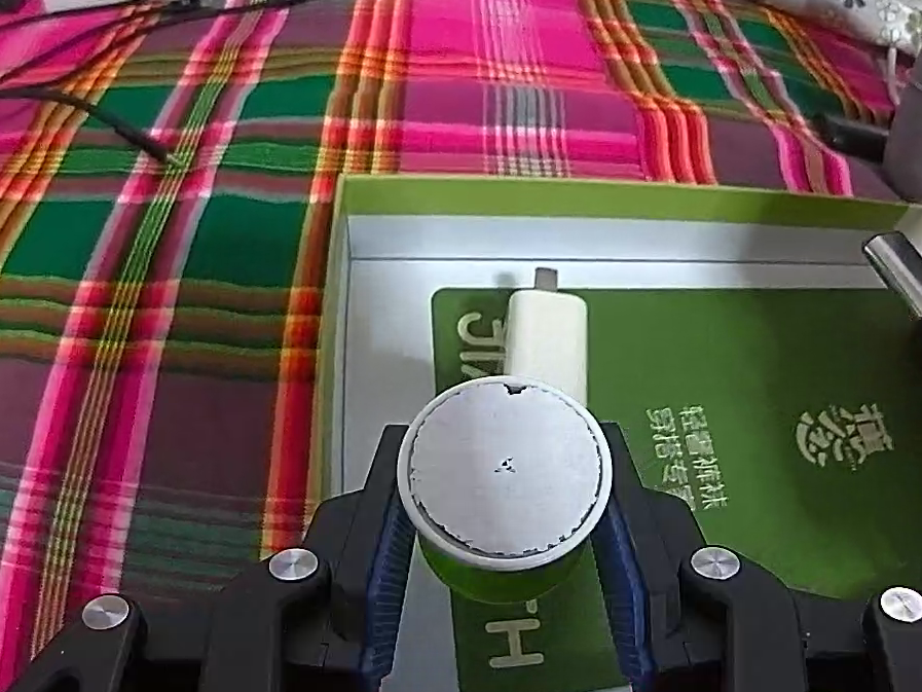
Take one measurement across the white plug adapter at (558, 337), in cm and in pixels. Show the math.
True size ≈ 2.0 cm
Opposite edges: (505, 337), (588, 337)
Size in the image = 588 - 505 = 83 px
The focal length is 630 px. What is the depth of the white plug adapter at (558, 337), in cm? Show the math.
Distance from the camera = focal length * true size / size in the image = 630 * 2.0 / 83 = 15.2 cm
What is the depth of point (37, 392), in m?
0.150
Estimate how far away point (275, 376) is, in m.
0.166
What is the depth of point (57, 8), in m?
0.281
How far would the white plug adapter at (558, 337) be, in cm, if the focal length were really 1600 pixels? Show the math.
Distance from the camera = focal length * true size / size in the image = 1600 * 2.0 / 83 = 38.6 cm
